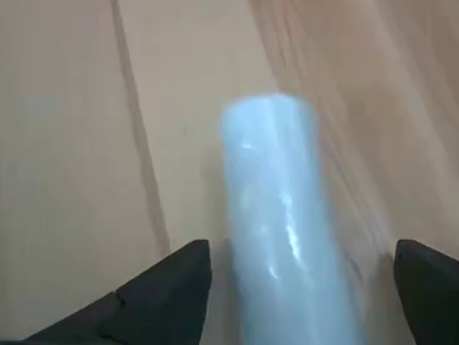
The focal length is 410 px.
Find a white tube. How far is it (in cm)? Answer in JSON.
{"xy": [280, 234], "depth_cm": 9.7}
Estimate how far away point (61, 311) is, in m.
0.102
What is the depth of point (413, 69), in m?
0.131
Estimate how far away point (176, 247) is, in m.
0.108
